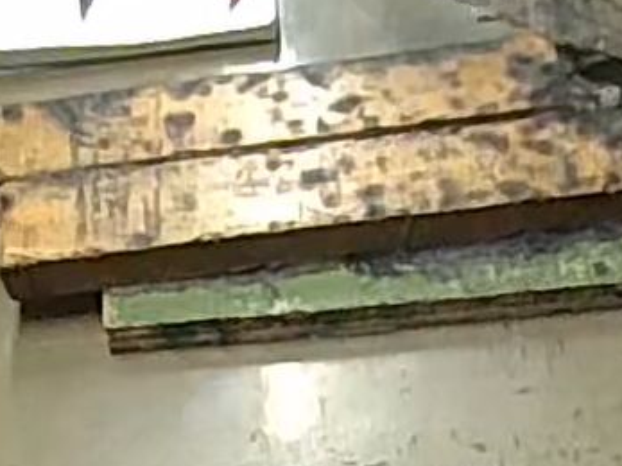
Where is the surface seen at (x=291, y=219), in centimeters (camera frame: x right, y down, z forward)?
(-0.7, -0.5, 42.0)

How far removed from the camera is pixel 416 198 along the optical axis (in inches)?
16.54

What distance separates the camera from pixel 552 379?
42.2 centimetres

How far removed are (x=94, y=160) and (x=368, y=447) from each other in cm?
14.2

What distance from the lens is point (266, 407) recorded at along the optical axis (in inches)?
16.59

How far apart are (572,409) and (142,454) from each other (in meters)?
0.15

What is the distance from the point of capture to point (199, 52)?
528 mm

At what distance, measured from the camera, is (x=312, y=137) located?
0.44 m

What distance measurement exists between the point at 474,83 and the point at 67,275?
163mm

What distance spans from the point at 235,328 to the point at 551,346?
11.2 centimetres

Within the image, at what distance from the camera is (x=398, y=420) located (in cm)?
41.6

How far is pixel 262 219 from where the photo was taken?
41.9 centimetres

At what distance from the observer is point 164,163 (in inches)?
17.16

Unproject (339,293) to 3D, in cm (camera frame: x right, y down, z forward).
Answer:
(1.0, 2.1, 42.7)

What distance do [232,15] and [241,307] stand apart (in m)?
0.16

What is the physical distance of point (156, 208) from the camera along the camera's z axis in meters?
0.42

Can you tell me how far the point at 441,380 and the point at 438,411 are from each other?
0.039ft

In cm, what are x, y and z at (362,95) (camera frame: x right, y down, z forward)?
(1.9, -5.1, 44.6)
